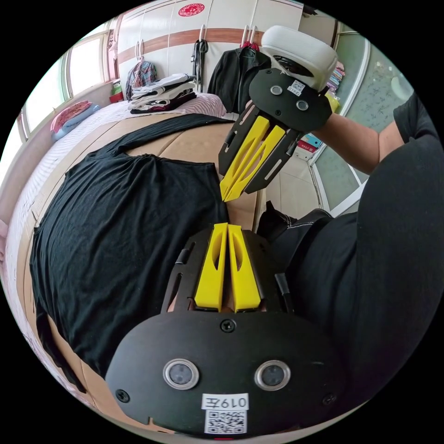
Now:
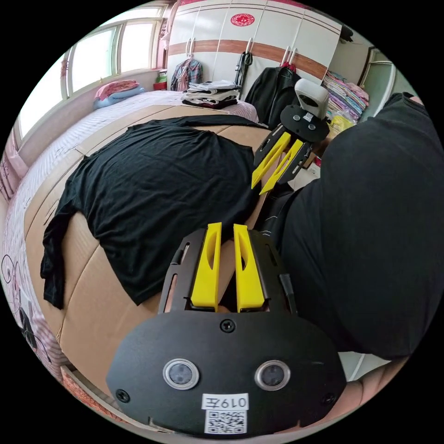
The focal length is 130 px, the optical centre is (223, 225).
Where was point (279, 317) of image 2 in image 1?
on the gripper
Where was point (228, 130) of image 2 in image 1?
[178, 141]
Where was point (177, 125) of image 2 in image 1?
[111, 154]
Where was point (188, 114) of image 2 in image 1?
[130, 130]
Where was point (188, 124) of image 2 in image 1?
[122, 150]
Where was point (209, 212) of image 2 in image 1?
hidden
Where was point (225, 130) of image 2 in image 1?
[174, 143]
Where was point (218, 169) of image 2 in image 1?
[159, 236]
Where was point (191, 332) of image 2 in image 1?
on the gripper
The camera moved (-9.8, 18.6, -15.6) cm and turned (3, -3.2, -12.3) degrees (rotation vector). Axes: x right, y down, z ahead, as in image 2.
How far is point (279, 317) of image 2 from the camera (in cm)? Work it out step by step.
Same point in image 1: it moves with the camera, so can't triangulate
Estimated depth: about 4.8 cm
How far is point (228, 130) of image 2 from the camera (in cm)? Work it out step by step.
Same point in image 1: (178, 141)
Lens distortion: too large to triangulate
Estimated depth: about 55.5 cm
